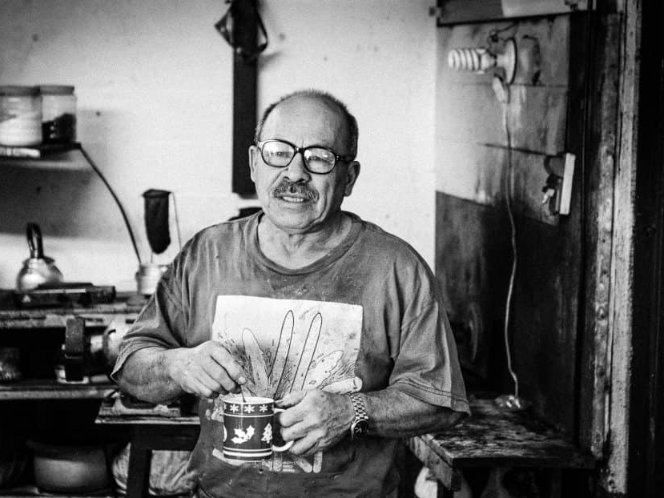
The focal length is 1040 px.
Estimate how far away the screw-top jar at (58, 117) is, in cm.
402.0
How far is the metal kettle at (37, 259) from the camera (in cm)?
408.6
